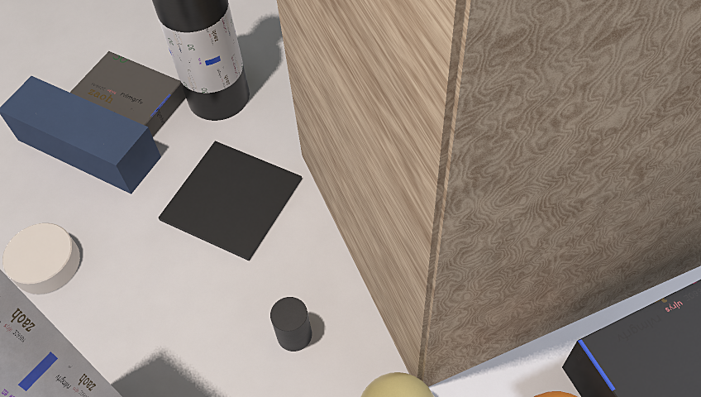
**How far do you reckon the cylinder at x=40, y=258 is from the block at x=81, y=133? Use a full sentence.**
The direct distance between the cylinder at x=40, y=258 and the block at x=81, y=133 works out to 4.5 inches.

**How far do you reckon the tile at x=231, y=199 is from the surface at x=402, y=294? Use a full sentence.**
The direct distance between the tile at x=231, y=199 and the surface at x=402, y=294 works out to 8.9 inches.

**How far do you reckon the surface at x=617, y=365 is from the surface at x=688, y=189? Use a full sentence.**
The direct distance between the surface at x=617, y=365 and the surface at x=688, y=189 works out to 5.2 inches.

